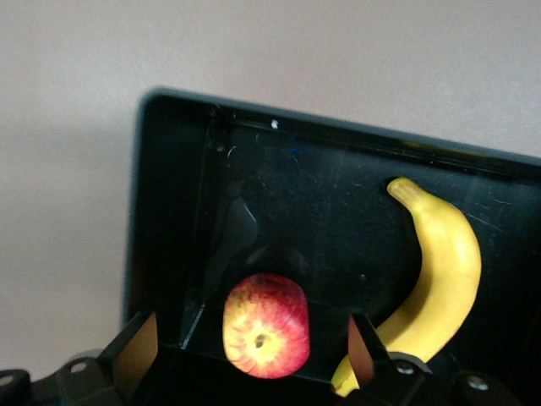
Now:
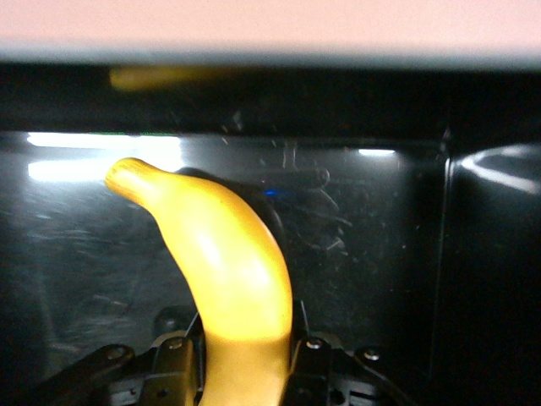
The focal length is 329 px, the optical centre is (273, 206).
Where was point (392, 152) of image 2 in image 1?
out of view
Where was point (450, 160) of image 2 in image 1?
out of view
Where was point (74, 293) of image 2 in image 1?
[299, 246]
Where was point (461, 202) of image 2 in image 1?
out of view
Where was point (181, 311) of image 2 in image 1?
[370, 269]
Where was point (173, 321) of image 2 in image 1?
[363, 275]
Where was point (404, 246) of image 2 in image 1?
[535, 253]
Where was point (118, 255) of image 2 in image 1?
[337, 225]
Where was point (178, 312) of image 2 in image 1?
[368, 269]
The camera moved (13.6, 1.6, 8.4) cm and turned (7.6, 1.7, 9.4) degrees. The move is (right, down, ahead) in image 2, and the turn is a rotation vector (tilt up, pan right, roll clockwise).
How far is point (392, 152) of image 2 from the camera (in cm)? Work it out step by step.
In image 1: out of view, so can't triangulate
Depth by eye ≈ 17.2 cm
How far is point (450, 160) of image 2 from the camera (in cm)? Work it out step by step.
In image 1: out of view, so can't triangulate
Depth by eye ≈ 17.1 cm
